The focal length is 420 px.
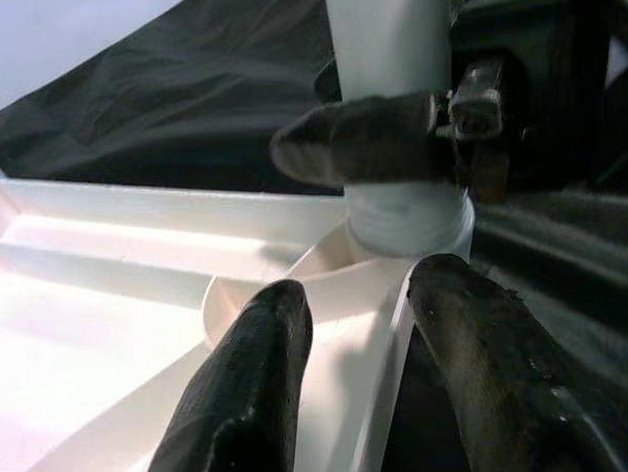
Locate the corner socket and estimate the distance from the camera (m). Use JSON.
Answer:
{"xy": [409, 211], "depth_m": 0.147}

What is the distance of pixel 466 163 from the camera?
10.5 cm

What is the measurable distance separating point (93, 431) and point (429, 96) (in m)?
0.161

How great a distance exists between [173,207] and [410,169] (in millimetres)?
160

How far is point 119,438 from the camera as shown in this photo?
158 mm

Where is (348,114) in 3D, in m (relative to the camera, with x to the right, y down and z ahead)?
(0.009, -0.032, 0.112)

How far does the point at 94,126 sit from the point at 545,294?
0.384 metres

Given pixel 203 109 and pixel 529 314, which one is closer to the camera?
pixel 529 314

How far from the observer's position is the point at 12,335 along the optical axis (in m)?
0.226

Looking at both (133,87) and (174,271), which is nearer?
(174,271)

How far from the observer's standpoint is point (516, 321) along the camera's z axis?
6.7cm

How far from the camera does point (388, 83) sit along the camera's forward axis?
0.385 feet

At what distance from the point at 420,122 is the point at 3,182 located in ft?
0.958

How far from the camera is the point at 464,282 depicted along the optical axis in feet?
0.268

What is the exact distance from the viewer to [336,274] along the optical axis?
0.542ft

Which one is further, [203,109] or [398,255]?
[203,109]

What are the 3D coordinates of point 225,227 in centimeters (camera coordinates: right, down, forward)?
(-4.7, -0.4, 22.6)

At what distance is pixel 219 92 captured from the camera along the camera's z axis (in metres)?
0.370
